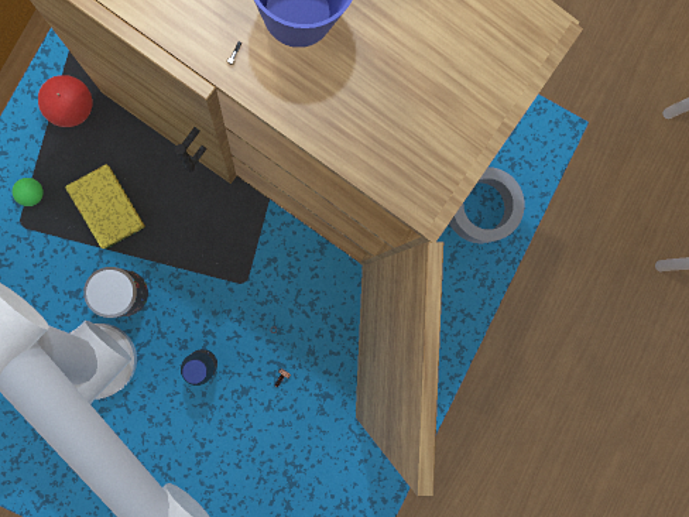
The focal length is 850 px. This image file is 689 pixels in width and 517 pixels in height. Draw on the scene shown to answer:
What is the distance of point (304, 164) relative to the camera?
0.916 m

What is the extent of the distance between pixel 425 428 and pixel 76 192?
693 millimetres

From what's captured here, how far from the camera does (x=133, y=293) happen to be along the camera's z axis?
1125 mm

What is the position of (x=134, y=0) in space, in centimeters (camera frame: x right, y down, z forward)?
(-17.7, -21.9, 73.8)

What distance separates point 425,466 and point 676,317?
59.69 inches

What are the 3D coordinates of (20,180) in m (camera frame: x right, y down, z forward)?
(-0.445, -0.108, 1.205)

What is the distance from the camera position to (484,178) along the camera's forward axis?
1251mm

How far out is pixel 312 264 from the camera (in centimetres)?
126.9

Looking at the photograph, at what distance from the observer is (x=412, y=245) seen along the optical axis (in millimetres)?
828

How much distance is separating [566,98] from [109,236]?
126.5cm

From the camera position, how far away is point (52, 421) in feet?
3.106

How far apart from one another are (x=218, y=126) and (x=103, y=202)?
412mm

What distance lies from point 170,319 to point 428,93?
63.3cm

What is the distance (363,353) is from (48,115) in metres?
0.541

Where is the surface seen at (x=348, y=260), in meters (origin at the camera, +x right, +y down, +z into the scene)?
(0.006, 0.003, 1.274)

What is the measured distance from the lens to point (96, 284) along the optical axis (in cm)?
112.0

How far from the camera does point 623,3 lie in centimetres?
208.7

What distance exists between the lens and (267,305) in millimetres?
1260
